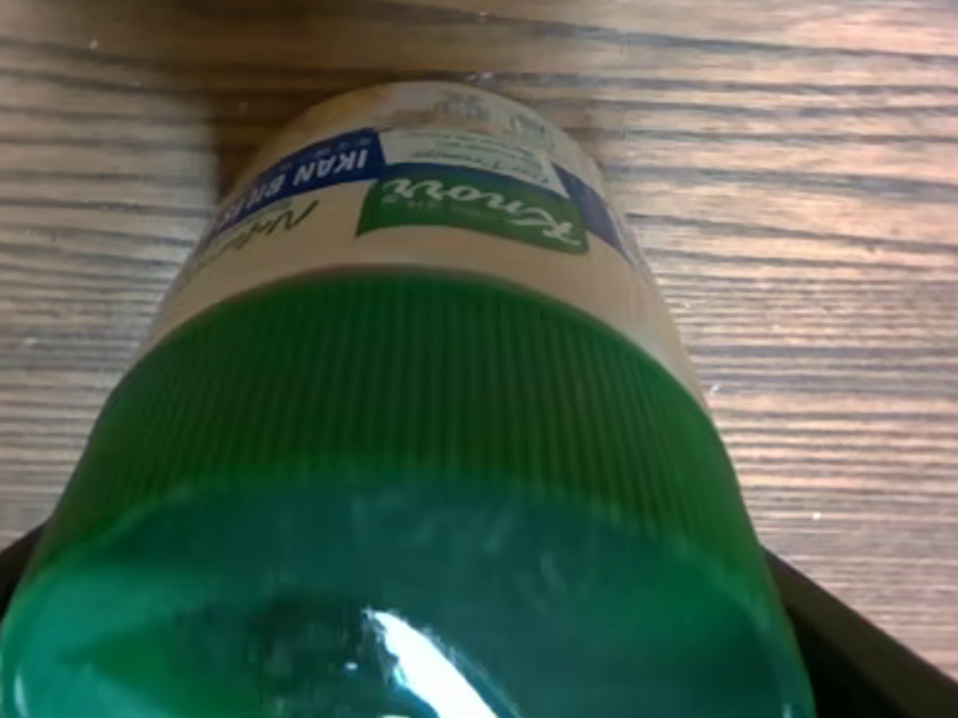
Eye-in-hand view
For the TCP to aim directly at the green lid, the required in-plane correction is 0.2 centimeters right and 3.1 centimeters up.
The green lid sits 5.8 centimeters from the camera.
